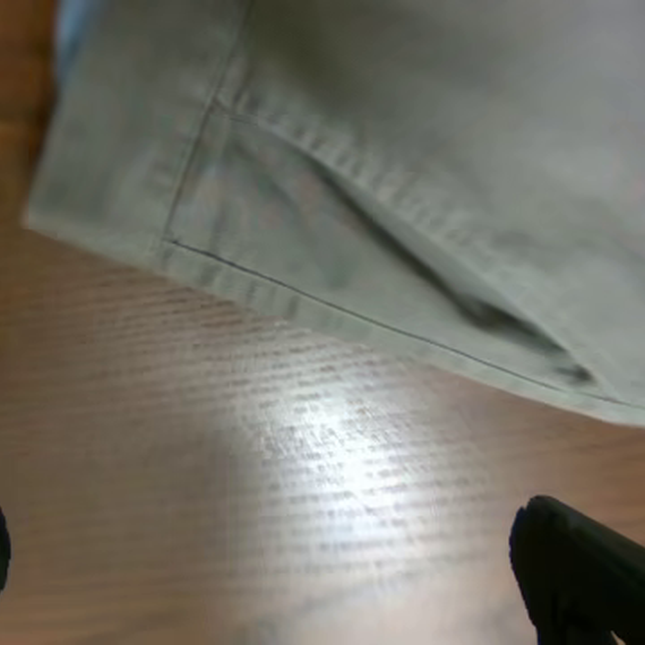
Query: I'm the arm. In my wrist camera, how far is the cloth seen at (502, 185) above or below where I'm pointing (cm)?
Result: 3.3 centimeters up
Query: How far is the cloth seen at (502, 185) from where the picture was taken (cm)?
Result: 17.1 centimeters
